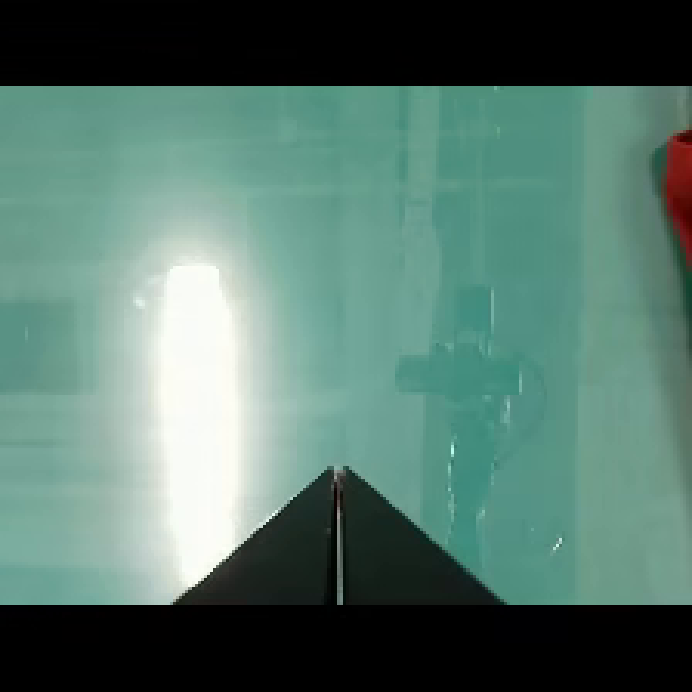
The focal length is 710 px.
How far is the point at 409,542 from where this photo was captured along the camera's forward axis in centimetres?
12.9

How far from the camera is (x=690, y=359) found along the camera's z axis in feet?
1.312

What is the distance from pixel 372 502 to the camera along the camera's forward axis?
14.8cm

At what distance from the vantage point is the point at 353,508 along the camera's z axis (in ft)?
0.473

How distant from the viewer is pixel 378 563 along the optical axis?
120mm
